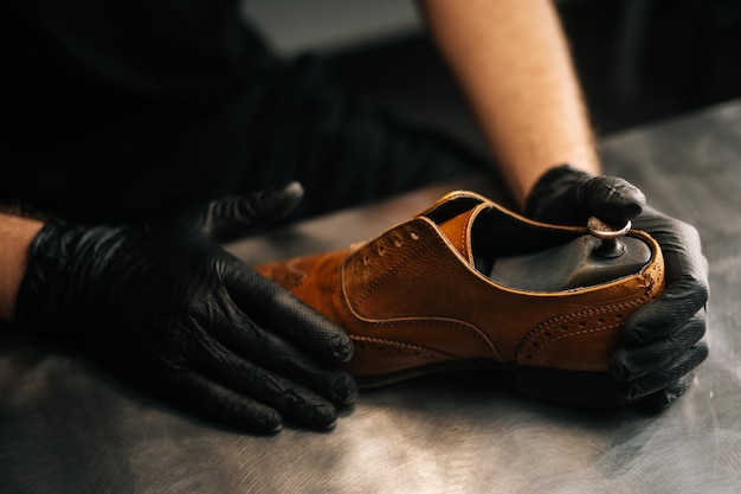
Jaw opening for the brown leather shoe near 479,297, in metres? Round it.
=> around 0.10 metres
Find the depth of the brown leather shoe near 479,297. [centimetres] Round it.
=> around 63 centimetres
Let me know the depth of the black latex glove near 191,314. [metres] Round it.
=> around 0.66 metres
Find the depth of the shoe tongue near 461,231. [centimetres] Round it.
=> around 63 centimetres
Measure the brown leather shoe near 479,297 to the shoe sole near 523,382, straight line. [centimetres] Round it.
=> around 7 centimetres
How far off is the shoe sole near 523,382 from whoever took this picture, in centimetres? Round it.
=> around 66 centimetres
